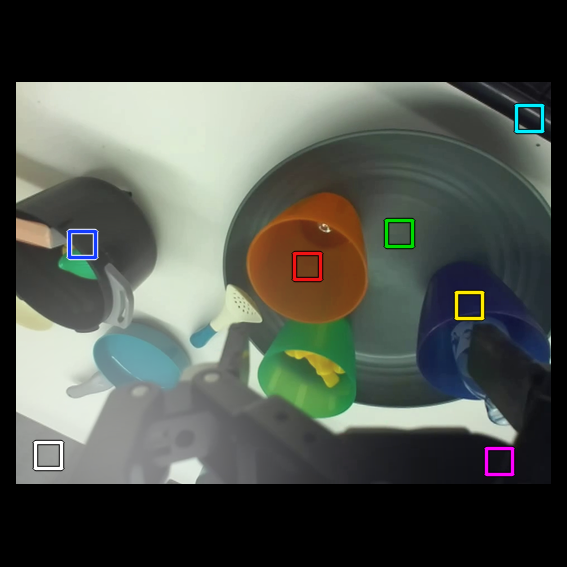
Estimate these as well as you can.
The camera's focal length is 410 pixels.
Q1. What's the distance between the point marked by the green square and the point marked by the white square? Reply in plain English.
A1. roughly 43.3 inches

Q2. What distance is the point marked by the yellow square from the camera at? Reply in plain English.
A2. About 10.2 inches.

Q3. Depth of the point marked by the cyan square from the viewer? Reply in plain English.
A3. It's about 9.0 inches away.

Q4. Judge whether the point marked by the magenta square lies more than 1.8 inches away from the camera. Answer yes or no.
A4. Yes

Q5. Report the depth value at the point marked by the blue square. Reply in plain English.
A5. Depth: 11.7 inches.

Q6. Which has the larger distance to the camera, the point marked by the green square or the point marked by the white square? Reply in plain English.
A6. The point marked by the white square sits farther back.

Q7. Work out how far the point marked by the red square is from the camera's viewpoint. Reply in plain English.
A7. 12.4 inches or so.

